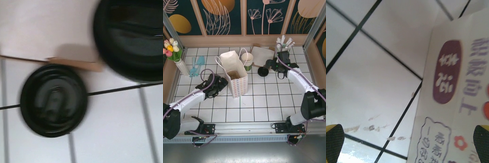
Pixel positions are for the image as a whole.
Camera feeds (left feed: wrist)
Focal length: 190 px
### Compute the distance between the fingertips and the takeout coffee near (x=153, y=24).
Approximately 0.089 metres.

### Robot self-check: advance 0.1 metres in gripper direction; still short of the smaller loose black lid near (x=53, y=100)? True or false?
True.

### Tell me whether the smaller loose black lid near (x=53, y=100) is left or right of the end effector.
Left.

